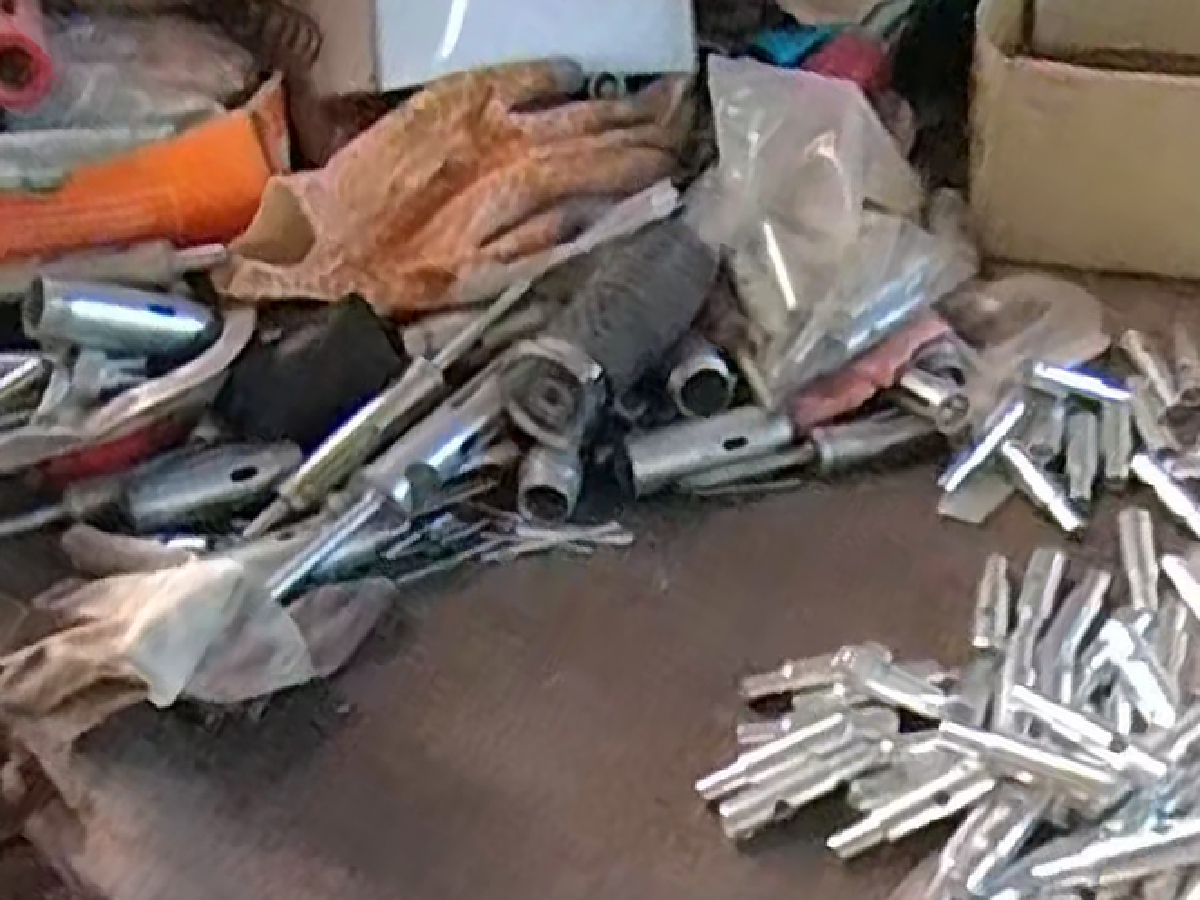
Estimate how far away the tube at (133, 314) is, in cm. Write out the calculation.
Endpoints: (21, 304), (216, 336)
Physical size ≈ 7.6 cm
Size in pixels = √((216 - 21)² + (336 - 304)²) = 198 px
Focal length ≈ 1360 px
Depth = focal length × physical size / size in pixels = 1360 × 7.6 / 198 = 52.2 cm
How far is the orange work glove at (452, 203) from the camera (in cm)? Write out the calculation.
Endpoints: (291, 300), (670, 76)
Physical size ≈ 18.6 cm
Size in pixels = √((670 - 291)² + (300 - 76)²) = 440 px
Depth = focal length × physical size / size in pixels = 1360 × 18.6 / 440 = 57.5 cm
